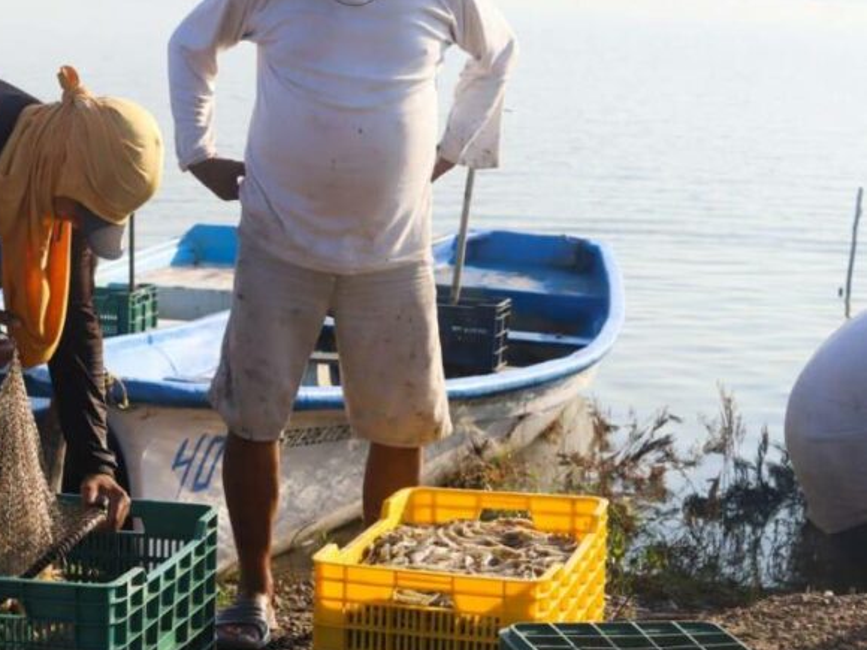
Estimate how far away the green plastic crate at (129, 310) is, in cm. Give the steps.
Edges: (95, 306), (157, 306)
Physical span ≈ 30.7 cm
Span in the image = 157 - 95 = 62 px
Focal length ≈ 1870 px
Depth = focal length × physical span / span in the image = 1870 × 30.7 / 62 = 926.0 cm
